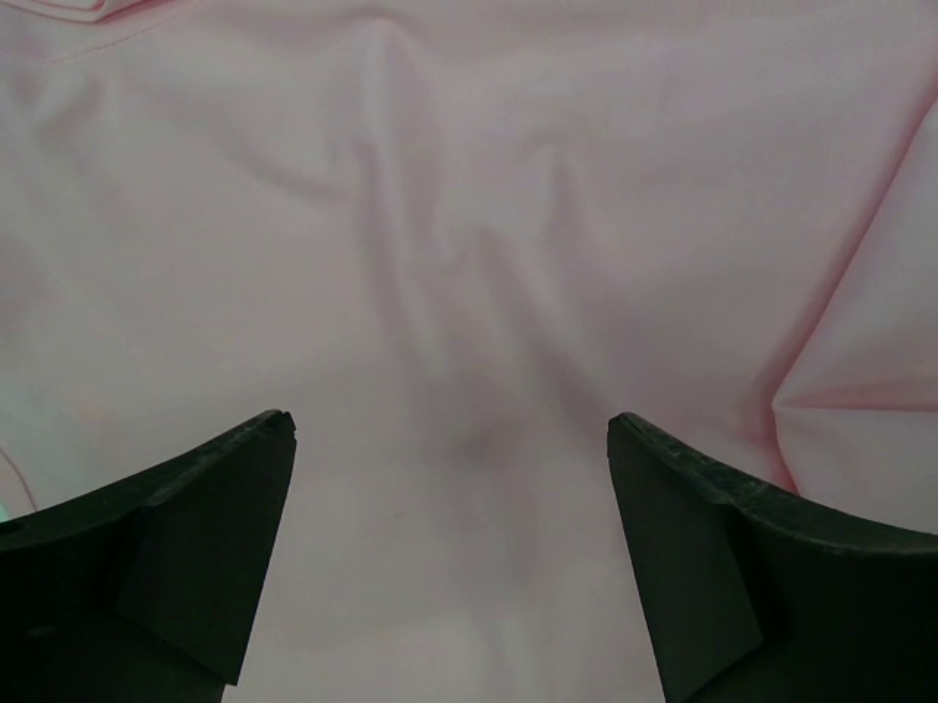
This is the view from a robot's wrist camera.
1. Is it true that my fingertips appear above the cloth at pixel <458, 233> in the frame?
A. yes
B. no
B
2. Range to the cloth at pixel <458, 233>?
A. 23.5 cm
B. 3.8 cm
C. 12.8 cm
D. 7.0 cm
A
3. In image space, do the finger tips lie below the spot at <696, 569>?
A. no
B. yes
A
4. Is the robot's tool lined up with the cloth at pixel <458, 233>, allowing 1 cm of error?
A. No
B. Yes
A
